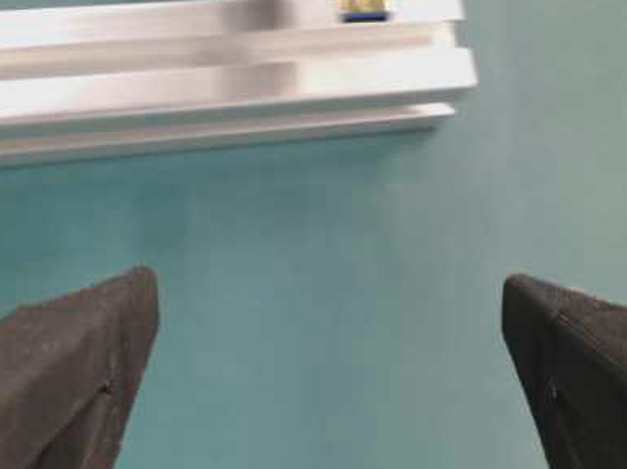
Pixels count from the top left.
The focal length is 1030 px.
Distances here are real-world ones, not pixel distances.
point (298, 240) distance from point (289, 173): 19 millimetres
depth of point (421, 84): 264 millimetres
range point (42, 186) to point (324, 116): 76 millimetres
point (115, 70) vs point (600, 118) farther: Point (600, 118)
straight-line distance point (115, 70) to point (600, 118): 142 millimetres
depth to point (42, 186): 269 millimetres
